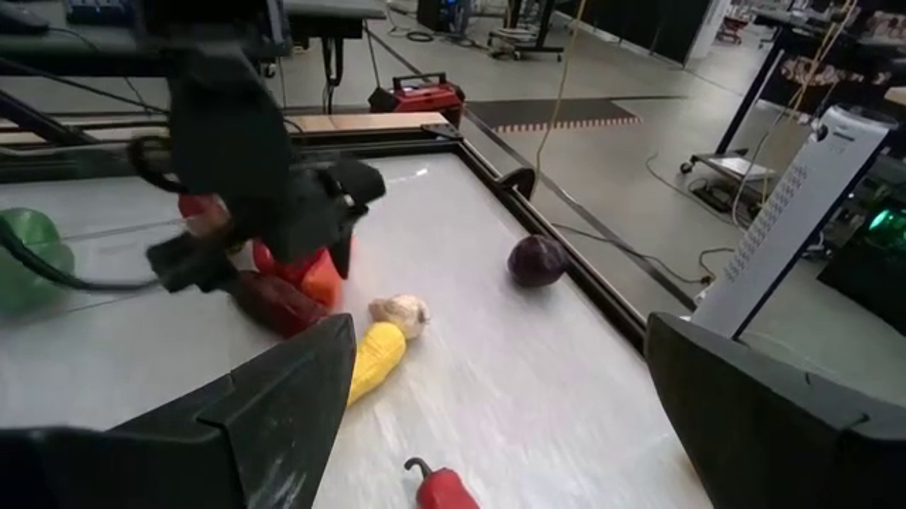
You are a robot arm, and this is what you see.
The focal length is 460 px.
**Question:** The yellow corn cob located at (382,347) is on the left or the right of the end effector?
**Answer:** left

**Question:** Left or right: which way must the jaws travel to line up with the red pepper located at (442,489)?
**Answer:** left

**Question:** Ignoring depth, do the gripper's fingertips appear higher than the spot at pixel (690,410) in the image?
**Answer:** yes

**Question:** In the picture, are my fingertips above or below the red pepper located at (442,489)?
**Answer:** above

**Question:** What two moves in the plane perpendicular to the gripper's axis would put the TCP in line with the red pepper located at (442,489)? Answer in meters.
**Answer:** left by 0.023 meters and down by 0.207 meters

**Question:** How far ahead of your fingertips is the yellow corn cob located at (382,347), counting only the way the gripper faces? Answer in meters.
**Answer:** 0.250 meters

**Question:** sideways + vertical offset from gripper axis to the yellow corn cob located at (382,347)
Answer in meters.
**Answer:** left by 0.078 meters and down by 0.157 meters

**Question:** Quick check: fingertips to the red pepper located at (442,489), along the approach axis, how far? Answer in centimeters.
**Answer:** 14.5 centimeters

